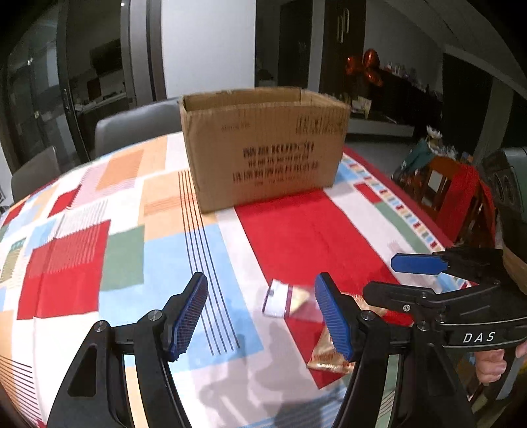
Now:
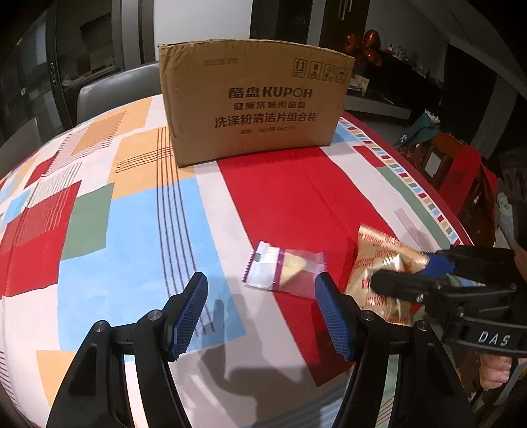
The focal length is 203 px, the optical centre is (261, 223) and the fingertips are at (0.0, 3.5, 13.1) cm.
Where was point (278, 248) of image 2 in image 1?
[287, 284]
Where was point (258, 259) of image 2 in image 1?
[272, 294]
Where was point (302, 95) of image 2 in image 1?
[305, 149]
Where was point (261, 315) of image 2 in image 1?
[273, 336]
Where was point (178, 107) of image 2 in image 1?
[201, 166]
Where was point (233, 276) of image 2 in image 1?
[254, 308]
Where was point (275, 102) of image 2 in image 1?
[282, 157]
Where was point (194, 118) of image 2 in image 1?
[215, 175]
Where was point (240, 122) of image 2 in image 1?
[254, 176]
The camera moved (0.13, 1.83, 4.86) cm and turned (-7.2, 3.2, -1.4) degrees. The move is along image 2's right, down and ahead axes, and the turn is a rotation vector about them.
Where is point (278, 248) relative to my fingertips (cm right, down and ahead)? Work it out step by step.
In image 1: (287, 284)
Lens distortion: small
With the camera's turn undone = (287, 284) rotated by (7.2, -3.2, 1.4) degrees = (274, 257)
Shift in y = 257 - 248 = 9 px, too small to triangulate
Depth by eye ≈ 16.6 cm
Right of the camera = (x - centre x) × depth / focal length = (278 - 261) × 16.6 / 203 = 1.4 cm
Down from the camera = (y - centre y) × depth / focal length = (248 - 223) × 16.6 / 203 = 2.0 cm
From the fingertips = (right, down, depth) - fingertips = (1.4, 2.0, 16.6) - (0.0, 3.5, 13.1) = (1.4, -1.5, 3.5) cm
Between the fingers? no
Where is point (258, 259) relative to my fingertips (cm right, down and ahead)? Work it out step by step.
In image 1: (272, 294)
Lens distortion: small
With the camera's turn undone = (272, 294) rotated by (7.2, -3.2, 1.4) degrees = (259, 266)
Shift in y = 266 - 259 = 7 px, too small to triangulate
Depth by eye ≈ 16.3 cm
Right of the camera = (x - centre x) × depth / focal length = (258 - 261) × 16.3 / 203 = -0.2 cm
Down from the camera = (y - centre y) × depth / focal length = (259 - 223) × 16.3 / 203 = 2.9 cm
From the fingertips = (right, down, depth) - fingertips = (-0.2, 2.9, 16.3) - (0.0, 3.5, 13.1) = (-0.2, -0.6, 3.2) cm
Between the fingers? no
